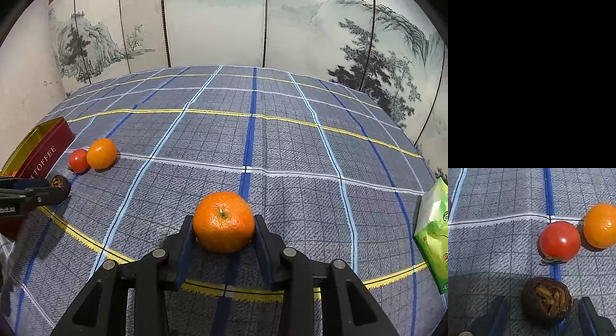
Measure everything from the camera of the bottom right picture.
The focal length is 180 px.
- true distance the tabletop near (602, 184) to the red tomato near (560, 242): 11.2 centimetres
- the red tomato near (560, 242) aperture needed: 3.2 centimetres
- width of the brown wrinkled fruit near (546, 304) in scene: 3.5 centimetres
